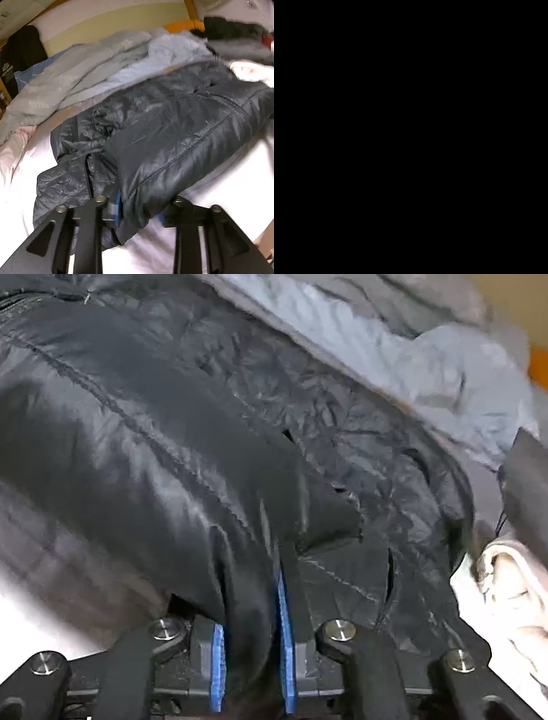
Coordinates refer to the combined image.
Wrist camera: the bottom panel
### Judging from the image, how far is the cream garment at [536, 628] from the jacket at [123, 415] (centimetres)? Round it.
42cm

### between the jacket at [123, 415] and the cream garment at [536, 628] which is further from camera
the cream garment

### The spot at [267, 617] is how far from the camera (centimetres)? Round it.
10cm

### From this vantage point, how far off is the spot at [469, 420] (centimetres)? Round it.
67cm

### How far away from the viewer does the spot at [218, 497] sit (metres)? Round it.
0.10m

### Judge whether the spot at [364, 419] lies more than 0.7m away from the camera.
no

